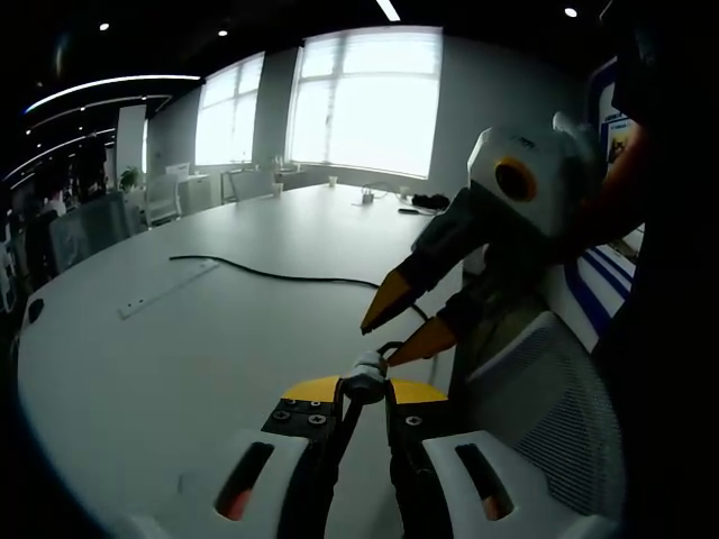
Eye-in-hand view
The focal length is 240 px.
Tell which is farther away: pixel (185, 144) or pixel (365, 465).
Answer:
Pixel (185, 144).
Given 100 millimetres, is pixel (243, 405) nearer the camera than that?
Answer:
No.
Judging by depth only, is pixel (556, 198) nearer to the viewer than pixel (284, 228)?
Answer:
Yes.
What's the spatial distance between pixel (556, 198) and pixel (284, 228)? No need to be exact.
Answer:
About 849 millimetres.
